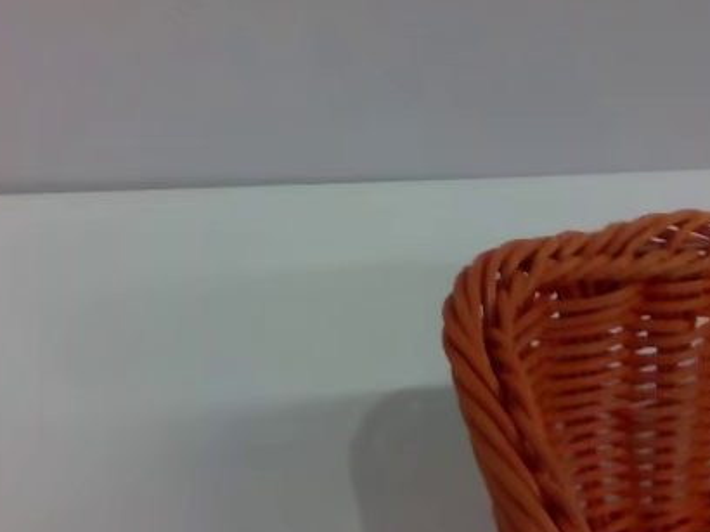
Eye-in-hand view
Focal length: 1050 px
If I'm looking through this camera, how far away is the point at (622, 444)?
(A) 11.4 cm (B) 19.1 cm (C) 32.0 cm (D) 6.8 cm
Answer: (C) 32.0 cm
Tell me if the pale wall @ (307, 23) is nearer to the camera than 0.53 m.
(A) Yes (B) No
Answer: (A) Yes
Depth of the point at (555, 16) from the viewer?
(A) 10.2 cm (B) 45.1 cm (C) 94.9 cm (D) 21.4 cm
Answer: (B) 45.1 cm
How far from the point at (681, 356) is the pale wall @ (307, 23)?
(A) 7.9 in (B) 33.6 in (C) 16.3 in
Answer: (A) 7.9 in
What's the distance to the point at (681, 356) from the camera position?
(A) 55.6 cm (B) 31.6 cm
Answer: (B) 31.6 cm
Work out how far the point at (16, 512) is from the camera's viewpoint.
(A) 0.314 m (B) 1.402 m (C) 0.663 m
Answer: (A) 0.314 m
